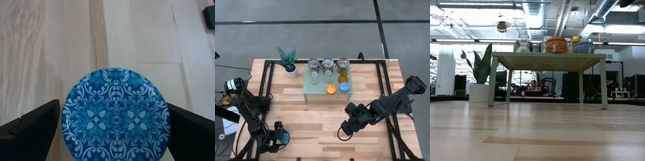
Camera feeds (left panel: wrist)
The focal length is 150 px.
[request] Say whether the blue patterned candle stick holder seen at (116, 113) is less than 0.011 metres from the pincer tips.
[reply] no
